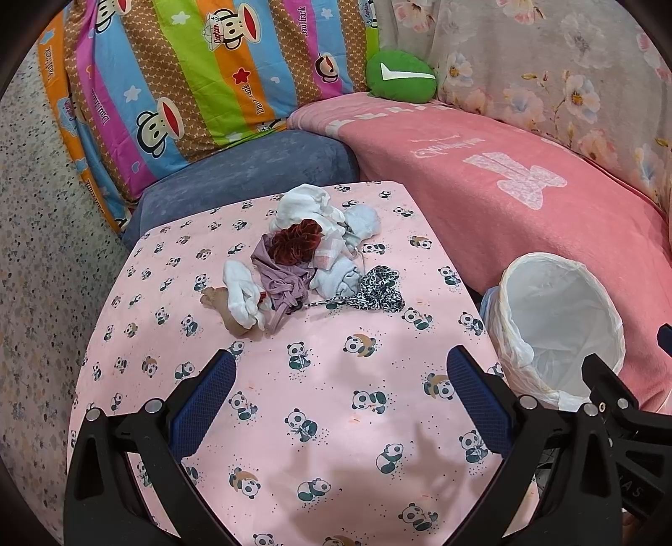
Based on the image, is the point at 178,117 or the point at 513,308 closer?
the point at 513,308

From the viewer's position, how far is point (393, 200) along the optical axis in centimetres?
48.2

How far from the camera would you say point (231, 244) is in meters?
0.434

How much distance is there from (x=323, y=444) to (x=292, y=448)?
0.032 m

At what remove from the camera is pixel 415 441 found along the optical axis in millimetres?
205

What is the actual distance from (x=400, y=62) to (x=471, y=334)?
4.156 ft

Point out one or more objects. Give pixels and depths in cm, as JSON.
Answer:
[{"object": "leopard-print strip", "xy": [378, 290], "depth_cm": 31.5}, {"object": "striped cartoon pillow", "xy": [189, 84], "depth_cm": 59.5}, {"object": "white-lined trash bin", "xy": [559, 332], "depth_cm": 36.0}, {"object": "green cushion", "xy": [399, 76], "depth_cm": 92.9}, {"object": "panda-print table", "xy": [294, 420], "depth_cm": 23.1}, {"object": "dark red scrunchie", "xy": [296, 246], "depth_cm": 33.3}]

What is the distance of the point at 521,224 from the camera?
0.374m

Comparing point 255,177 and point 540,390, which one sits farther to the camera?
point 255,177

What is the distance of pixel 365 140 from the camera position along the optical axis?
669 millimetres

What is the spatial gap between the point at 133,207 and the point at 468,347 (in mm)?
1157

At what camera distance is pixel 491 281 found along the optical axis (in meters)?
0.479

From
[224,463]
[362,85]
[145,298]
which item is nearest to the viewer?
[224,463]

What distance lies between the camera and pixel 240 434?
0.722ft

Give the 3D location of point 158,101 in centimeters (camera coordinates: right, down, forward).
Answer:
(-63.2, -60.1, 56.9)

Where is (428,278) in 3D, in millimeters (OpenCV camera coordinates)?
(118, 5, 341)

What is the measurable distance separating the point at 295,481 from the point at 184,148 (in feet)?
3.405

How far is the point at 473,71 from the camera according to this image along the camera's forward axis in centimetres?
73.1
